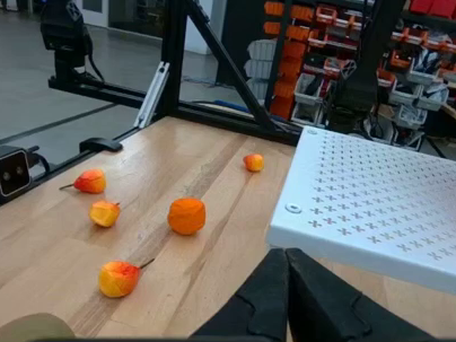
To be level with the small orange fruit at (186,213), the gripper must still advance 26.5cm.
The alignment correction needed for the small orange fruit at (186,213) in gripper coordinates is 7.7cm to the left and 9.5cm down.
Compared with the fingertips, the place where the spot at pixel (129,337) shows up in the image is lower.
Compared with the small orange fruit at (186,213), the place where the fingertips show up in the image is lower.
